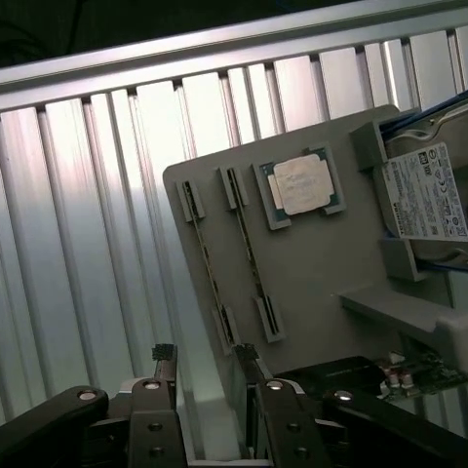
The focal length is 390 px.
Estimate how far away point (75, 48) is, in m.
1.13
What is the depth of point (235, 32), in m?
0.33
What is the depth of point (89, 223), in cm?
33.0
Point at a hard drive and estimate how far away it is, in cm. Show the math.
Location: (434, 185)
Opposite edges: (433, 110), (433, 264)
Span in the image = 264 − 110 = 154 px
Real span ≈ 10.5 cm
Distance from the camera = focal length × real span / span in the image = 390 × 10.5 / 154 = 26.6 cm
